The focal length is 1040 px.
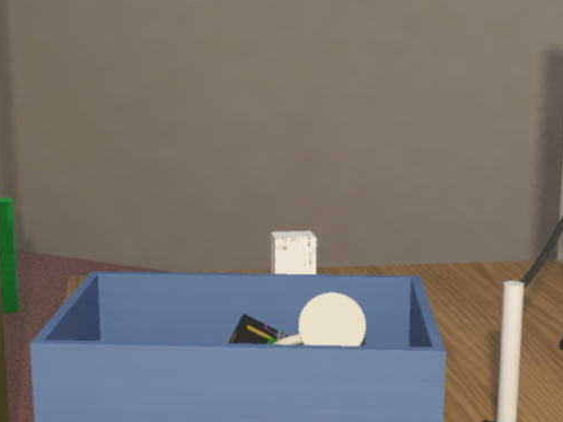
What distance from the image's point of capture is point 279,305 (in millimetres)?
1190

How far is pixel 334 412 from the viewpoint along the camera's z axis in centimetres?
94.9

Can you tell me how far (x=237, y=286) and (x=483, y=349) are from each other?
0.439 meters

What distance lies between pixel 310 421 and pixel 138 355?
0.170 meters

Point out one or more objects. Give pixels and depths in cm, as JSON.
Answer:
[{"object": "mug", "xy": [330, 323], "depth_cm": 101.6}]

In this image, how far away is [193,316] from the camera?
119.7 centimetres

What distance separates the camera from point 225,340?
1.201 meters

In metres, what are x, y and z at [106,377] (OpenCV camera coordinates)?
(-0.162, 0.154, 0.951)

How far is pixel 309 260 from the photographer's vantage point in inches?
47.32

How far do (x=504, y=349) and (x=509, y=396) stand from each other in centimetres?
5.2

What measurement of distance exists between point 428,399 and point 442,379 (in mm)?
23

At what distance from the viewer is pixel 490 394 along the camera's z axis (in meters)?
1.289

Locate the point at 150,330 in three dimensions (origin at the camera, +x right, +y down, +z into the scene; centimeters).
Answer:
(-15.3, 13.9, 120.2)

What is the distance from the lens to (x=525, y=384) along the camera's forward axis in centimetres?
132.4

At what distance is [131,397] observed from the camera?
37.55 inches
